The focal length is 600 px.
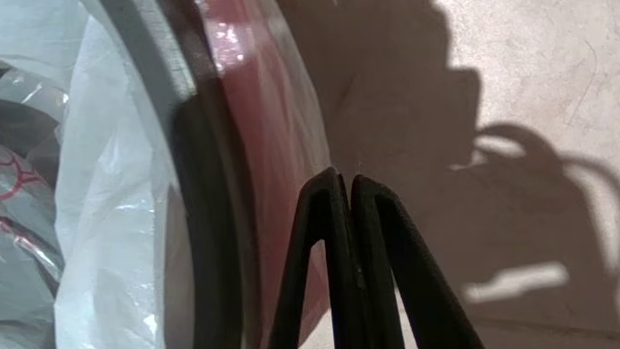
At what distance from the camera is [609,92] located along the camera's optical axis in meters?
0.368

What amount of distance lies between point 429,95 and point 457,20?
0.155 ft

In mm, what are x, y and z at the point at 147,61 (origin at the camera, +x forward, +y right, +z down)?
(115, -31, -21)

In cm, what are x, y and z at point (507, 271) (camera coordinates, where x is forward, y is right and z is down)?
(40.2, 13.3, 6.5)

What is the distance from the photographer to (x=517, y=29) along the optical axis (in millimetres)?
365

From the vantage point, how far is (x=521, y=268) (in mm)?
401

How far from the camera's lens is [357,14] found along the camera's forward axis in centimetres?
37.2

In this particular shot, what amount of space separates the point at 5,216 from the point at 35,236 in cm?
1.6

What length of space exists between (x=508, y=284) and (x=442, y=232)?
0.190ft

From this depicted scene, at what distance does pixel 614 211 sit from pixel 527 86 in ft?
0.329

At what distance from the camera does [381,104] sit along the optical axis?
1.266 ft

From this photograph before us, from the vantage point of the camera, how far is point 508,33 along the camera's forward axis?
36.6cm

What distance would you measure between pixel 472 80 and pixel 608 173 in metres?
0.105

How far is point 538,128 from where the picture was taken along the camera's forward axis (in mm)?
378

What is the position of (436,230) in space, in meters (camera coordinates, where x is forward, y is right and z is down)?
(0.402, 0.085, 0.038)

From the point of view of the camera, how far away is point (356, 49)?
1.241ft

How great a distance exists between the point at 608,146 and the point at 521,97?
6.3 cm

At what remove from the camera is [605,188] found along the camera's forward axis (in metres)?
0.382
